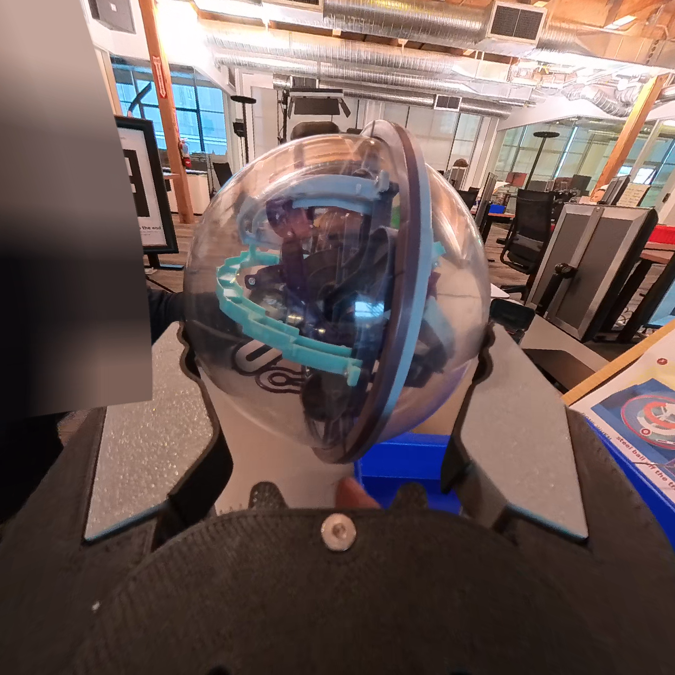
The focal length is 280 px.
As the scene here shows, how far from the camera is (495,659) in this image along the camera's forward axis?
37 mm

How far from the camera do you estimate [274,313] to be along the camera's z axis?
0.317 feet

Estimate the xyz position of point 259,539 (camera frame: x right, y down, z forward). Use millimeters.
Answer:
(-13, 35, 49)

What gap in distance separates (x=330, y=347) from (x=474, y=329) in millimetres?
56

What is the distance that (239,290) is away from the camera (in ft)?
0.329

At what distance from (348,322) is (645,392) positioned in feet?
1.081

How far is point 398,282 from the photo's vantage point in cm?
8.4

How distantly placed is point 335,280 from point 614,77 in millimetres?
7980

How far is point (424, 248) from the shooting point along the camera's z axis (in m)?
0.083

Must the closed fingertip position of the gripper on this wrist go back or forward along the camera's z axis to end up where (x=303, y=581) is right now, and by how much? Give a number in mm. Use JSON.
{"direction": "back", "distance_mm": 109}

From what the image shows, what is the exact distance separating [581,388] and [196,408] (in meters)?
0.382

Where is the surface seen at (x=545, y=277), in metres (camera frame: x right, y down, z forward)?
(0.619, -0.178, 0.842)

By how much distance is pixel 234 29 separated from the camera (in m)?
4.950

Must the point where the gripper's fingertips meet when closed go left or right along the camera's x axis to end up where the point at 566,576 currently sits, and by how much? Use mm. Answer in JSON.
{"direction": "right", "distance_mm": 39}

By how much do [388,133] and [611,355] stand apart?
3.011 m

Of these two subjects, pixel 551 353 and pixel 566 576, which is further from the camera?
pixel 551 353

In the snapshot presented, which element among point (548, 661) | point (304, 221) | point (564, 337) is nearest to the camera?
point (548, 661)

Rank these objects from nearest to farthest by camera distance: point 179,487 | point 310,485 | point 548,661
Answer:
1. point 548,661
2. point 179,487
3. point 310,485

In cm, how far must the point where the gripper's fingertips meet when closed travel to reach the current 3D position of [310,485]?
21.2

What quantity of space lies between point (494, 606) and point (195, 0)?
545.2cm

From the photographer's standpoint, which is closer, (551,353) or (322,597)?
(322,597)

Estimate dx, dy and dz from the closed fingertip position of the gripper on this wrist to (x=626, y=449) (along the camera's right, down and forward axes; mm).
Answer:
(257, 113, 99)

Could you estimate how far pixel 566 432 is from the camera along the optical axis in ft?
0.240

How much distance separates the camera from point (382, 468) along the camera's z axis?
0.291 meters

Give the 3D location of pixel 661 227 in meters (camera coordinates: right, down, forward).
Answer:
(2.512, -0.853, 2.198)

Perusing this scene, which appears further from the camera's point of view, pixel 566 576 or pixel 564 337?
pixel 564 337

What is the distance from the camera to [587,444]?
0.231 ft
